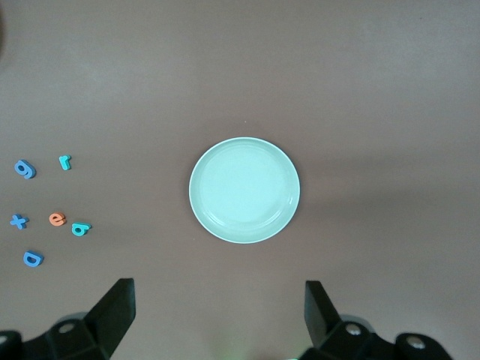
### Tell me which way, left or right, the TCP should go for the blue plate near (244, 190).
right

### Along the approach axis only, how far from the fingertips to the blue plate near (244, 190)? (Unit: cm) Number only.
37.8

